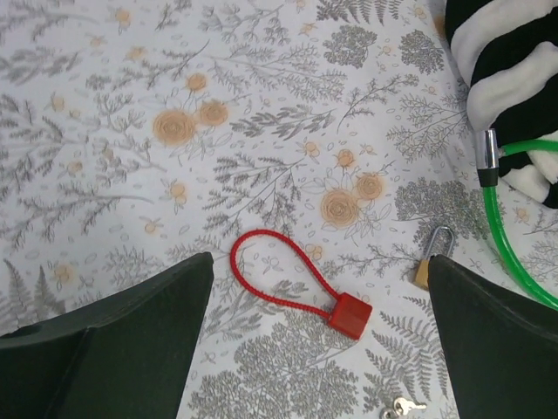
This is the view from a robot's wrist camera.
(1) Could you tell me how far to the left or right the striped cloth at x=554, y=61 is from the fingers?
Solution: Right: 256 mm.
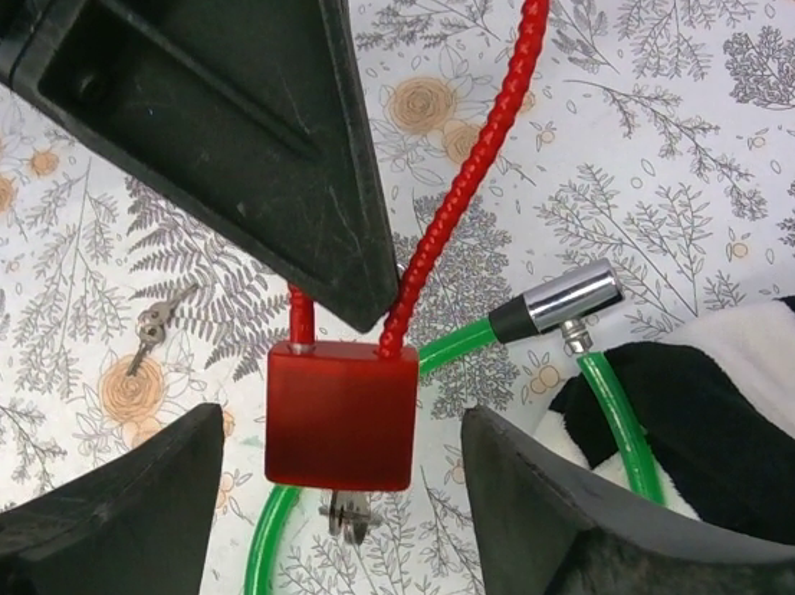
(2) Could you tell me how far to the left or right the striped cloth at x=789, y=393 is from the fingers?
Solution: Right: 184 mm.
